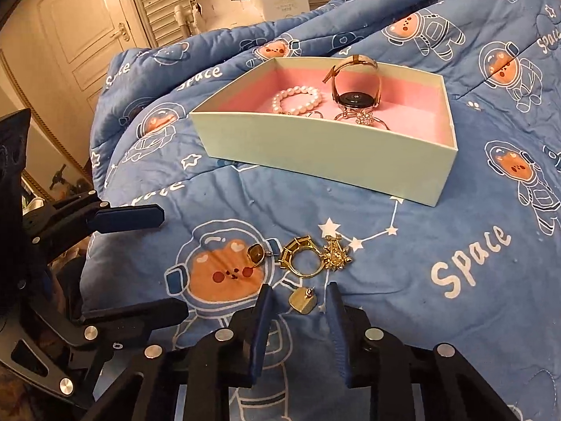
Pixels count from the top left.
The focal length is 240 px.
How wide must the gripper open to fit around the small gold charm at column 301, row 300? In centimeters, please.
~1.4 centimeters
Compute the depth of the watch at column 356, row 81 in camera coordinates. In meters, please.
~0.227 meters
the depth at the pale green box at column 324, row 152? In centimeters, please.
~14.9 centimeters
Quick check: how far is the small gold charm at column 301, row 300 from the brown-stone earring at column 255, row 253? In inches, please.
~1.6 inches
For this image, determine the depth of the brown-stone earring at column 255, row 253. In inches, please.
~5.5 inches
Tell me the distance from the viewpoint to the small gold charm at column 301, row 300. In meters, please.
~0.121 meters
